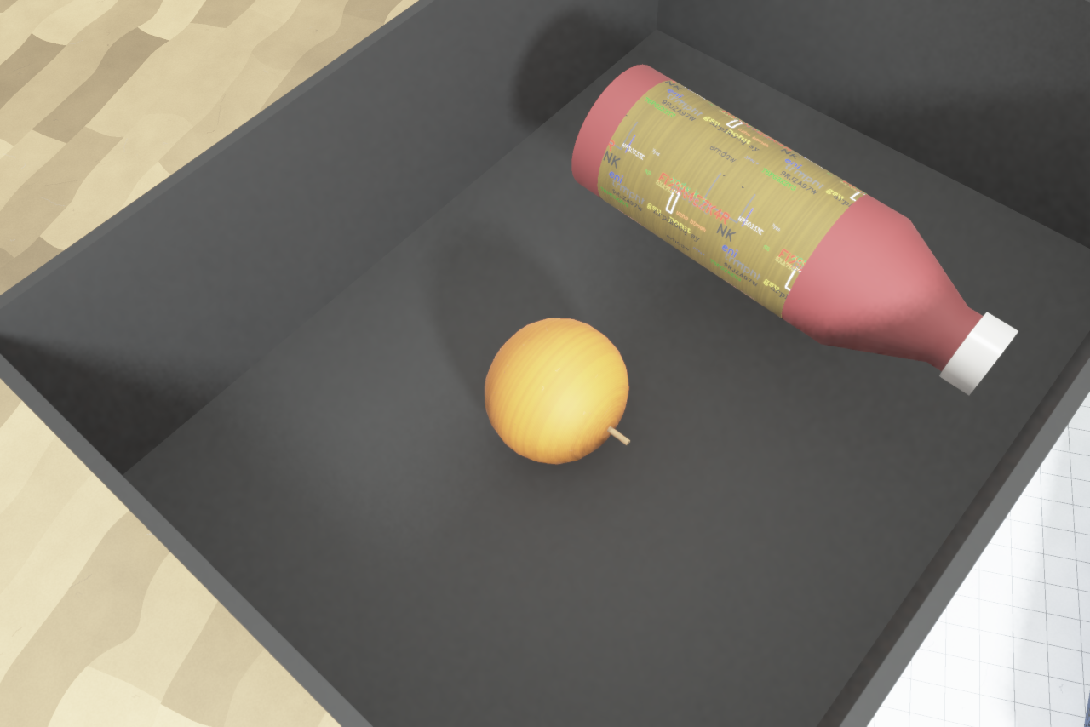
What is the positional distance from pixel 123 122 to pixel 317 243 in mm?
199

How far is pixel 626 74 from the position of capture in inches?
15.85

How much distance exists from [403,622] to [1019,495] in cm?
23.1

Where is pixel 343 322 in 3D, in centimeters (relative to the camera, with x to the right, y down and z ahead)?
(-9.8, -2.0, 46.2)

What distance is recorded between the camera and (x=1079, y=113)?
425 millimetres

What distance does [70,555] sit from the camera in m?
0.405

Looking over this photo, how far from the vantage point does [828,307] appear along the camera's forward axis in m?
0.364

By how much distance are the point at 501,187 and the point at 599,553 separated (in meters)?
0.211

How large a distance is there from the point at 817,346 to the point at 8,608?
37.0 centimetres

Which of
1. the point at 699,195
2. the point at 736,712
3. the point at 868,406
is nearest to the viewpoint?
the point at 736,712

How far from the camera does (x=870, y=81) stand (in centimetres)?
49.0

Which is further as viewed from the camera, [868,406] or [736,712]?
[868,406]

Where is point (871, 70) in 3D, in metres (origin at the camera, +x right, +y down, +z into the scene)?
(0.167, -0.150, 0.485)

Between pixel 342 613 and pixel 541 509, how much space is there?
9.1cm

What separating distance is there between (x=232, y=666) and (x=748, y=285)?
0.257m

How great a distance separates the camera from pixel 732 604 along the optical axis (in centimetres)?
37.9

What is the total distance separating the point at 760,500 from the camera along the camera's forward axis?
1.320ft

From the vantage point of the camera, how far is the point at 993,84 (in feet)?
1.457

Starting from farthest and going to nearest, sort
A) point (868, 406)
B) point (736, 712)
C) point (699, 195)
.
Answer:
1. point (868, 406)
2. point (699, 195)
3. point (736, 712)

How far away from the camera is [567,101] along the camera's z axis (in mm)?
538

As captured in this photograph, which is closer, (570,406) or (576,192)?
(570,406)

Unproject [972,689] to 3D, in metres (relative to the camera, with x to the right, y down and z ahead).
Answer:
(0.163, 0.124, 0.361)
